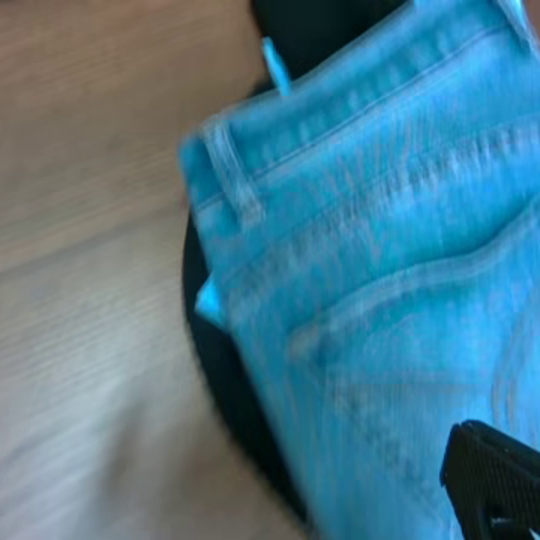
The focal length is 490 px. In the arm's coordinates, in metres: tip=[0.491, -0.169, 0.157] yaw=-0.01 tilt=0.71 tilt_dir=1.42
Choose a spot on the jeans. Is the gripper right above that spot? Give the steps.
Jeans: at (453, 254)
Where the gripper would land: (178, 421)
Offset right in the picture ~ 0.114 m
Offset up in the picture ~ 0.073 m
Picture right, in the arm's axes = (cos(yaw), sin(yaw)) = (cos(-0.01), sin(-0.01)) = (1.000, -0.010)
Picture up, in the arm's axes = (-sin(yaw), cos(yaw)) = (0.010, 1.000)
Move = offset right * picture right + offset up * picture up = 0.114 * (1.000, -0.010) + 0.073 * (0.010, 1.000) = (0.115, 0.072) m
Goal = tip + move = (0.491, -0.169) + (0.115, 0.072) = (0.606, -0.097) m
Distance to move = sqrt(0.115**2 + 0.072**2) = 0.136 m
Lined up (within 0.02 m)? 0.136 >= 0.02, so no
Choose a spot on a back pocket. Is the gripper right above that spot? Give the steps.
Back pocket: at (470, 338)
Where the gripper would land: (178, 421)
Offset right in the picture ~ 0.125 m
Offset up in the picture ~ 0.038 m
Picture right, in the arm's axes = (cos(yaw), sin(yaw)) = (cos(-0.01), sin(-0.01)) = (1.000, -0.010)
Picture up, in the arm's axes = (-sin(yaw), cos(yaw)) = (0.010, 1.000)
Move = offset right * picture right + offset up * picture up = 0.125 * (1.000, -0.010) + 0.038 * (0.010, 1.000) = (0.125, 0.037) m
Goal = tip + move = (0.491, -0.169) + (0.125, 0.037) = (0.616, -0.132) m
Distance to move = sqrt(0.125**2 + 0.037**2) = 0.130 m
Lined up (within 0.02 m)? 0.130 >= 0.02, so no
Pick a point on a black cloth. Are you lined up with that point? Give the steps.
Black cloth: at (309, 27)
Where the gripper would land: (178, 421)
Offset right in the picture ~ 0.067 m
Offset up in the picture ~ 0.219 m
Picture right, in the arm's axes = (cos(yaw), sin(yaw)) = (cos(-0.01), sin(-0.01)) = (1.000, -0.010)
Picture up, in the arm's axes = (-sin(yaw), cos(yaw)) = (0.010, 1.000)
Move = offset right * picture right + offset up * picture up = 0.067 * (1.000, -0.010) + 0.219 * (0.010, 1.000) = (0.069, 0.218) m
Goal = tip + move = (0.491, -0.169) + (0.069, 0.218) = (0.560, 0.049) m
Distance to move = sqrt(0.069**2 + 0.218**2) = 0.229 m
Lined up (within 0.02 m)? 0.229 >= 0.02, so no
